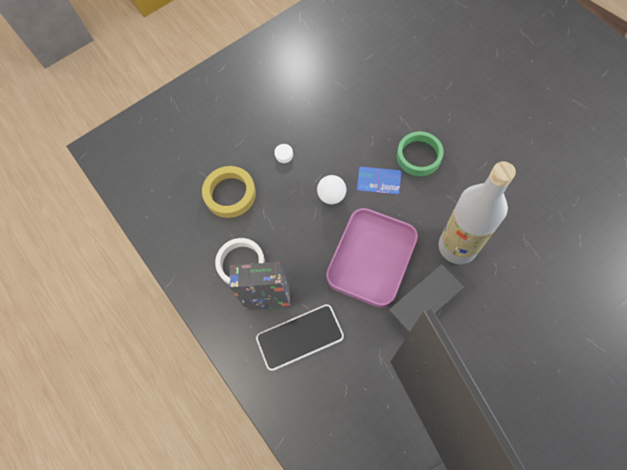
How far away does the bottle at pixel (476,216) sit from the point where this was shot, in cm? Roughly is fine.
80

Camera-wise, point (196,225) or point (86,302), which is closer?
point (196,225)

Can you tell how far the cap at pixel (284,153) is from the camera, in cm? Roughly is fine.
107

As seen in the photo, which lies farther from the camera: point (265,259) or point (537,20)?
point (537,20)

